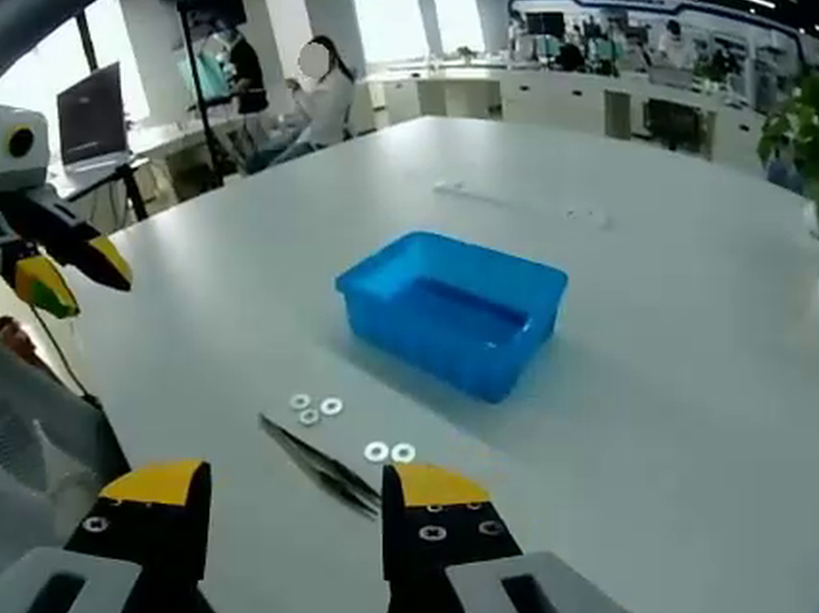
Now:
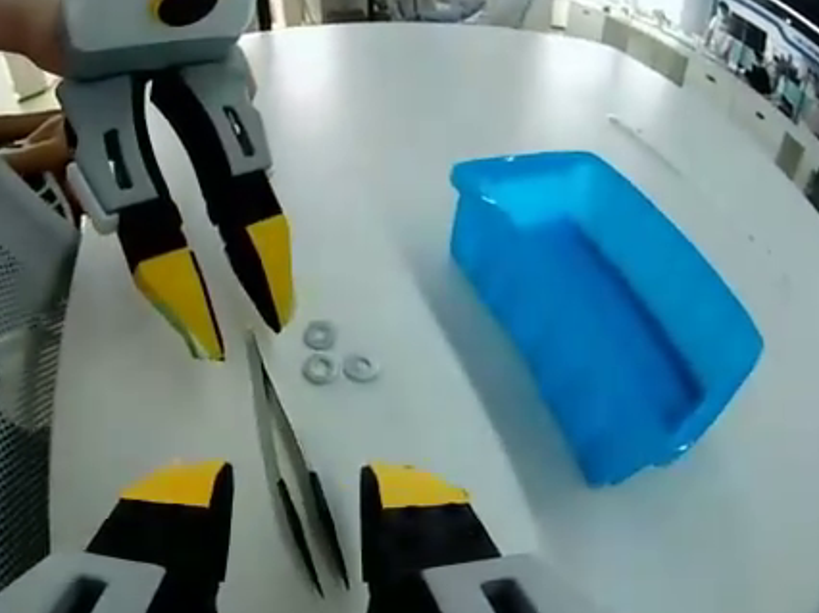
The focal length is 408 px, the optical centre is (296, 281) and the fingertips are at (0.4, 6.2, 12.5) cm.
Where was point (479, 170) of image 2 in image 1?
[353, 274]
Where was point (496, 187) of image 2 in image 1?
[367, 281]
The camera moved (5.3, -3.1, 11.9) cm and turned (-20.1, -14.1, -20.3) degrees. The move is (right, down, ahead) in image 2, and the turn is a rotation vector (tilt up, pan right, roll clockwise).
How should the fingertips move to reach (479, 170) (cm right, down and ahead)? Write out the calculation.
Same point in image 1: (353, 274)
Lens distortion: too large to triangulate
Estimated depth ~ 18.8 cm
Right of the camera ~ 9.4 cm
Down from the camera ~ -5.7 cm
Offset = (right, down, depth) - fingertips = (9.4, -5.7, 18.8) - (0.4, 6.2, 12.5) = (9.0, -11.9, 6.3) cm
Between the fingers? no
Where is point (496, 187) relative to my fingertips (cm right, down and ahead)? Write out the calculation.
Same point in image 1: (367, 281)
Lens distortion: too large to triangulate
Estimated depth ~ 19.7 cm
Right of the camera ~ 10.8 cm
Down from the camera ~ -5.1 cm
Offset = (right, down, depth) - fingertips = (10.8, -5.1, 19.7) - (0.4, 6.2, 12.5) = (10.4, -11.3, 7.2) cm
Between the fingers? no
